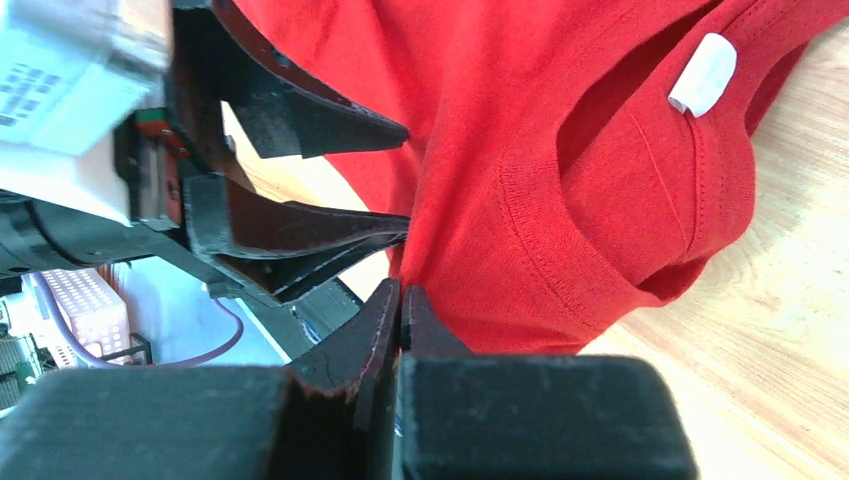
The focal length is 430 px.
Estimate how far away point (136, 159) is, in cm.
12.0
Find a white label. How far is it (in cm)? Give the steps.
Location: (700, 87)
Endpoints: (684, 112), (727, 41)
Apparent span = sqrt((727 - 684)**2 + (112 - 41)**2) = 83 px
Actual span ~ 3.0 cm
Distance = focal length * actual span / apparent span = 430 * 3.0 / 83 = 15.5 cm
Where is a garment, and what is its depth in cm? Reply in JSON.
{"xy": [573, 190], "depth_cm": 15.6}
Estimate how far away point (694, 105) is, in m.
0.153
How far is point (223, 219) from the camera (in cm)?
11.4
